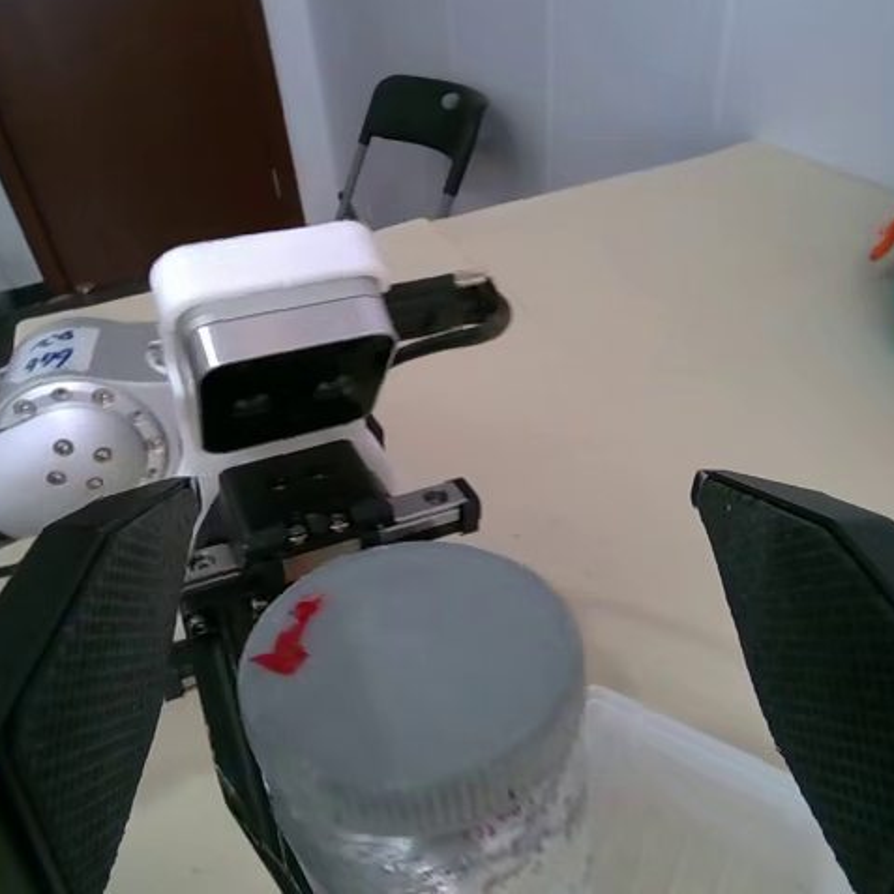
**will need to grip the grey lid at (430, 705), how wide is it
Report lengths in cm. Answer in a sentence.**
A gripper closing on the grey lid at (430, 705) needs an opening of about 4.9 cm.

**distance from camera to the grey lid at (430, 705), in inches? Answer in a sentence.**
The z-distance from the camera to the grey lid at (430, 705) is 3.9 in.

